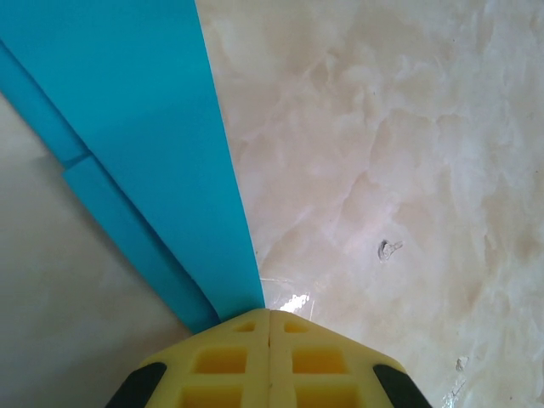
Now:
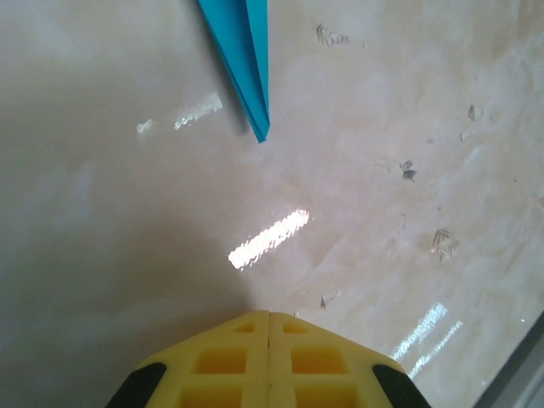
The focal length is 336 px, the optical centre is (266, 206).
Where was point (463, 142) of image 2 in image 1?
[455, 395]
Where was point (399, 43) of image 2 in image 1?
[385, 351]
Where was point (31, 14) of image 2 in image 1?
out of view
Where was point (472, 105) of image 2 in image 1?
[458, 358]
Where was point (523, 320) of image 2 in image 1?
out of view
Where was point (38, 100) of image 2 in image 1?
out of view
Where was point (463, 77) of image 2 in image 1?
[446, 340]
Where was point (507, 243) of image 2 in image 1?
out of view
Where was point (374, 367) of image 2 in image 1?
on the gripper
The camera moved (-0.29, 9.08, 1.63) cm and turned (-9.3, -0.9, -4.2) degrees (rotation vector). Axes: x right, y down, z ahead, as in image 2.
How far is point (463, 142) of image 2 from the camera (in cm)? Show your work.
Match in image 1: (455, 395)
Lens distortion: small
Corrected for the turn = (455, 395) rotated by (9.3, 0.9, 4.2) degrees = (436, 342)
Parallax in y = 342 - 142 = 200 px
Pixels from centre = 342 - 206 = 136 px
Depth = (focal length × move down - pixels from centre × move ahead) / parallax = (336 × 9.08 - 136 × 1.63) / 200 = (3050.88 - 221.68) / 200 = 2829.2 / 200 = 14.1 cm
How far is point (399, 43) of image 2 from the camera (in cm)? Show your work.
Match in image 1: (385, 351)
Lens distortion: small
Corrected for the turn = (385, 351) rotated by (9.3, 0.9, 4.2) degrees = (376, 299)
Parallax in y = 299 - 43 = 256 px
Pixels from centre = 299 - 206 = 93 px
Depth = (focal length × move down - pixels from centre × move ahead) / parallax = (336 × 9.08 - 93 × 1.63) / 256 = (3050.88 - 151.59) / 256 = 2899.29 / 256 = 11.3 cm
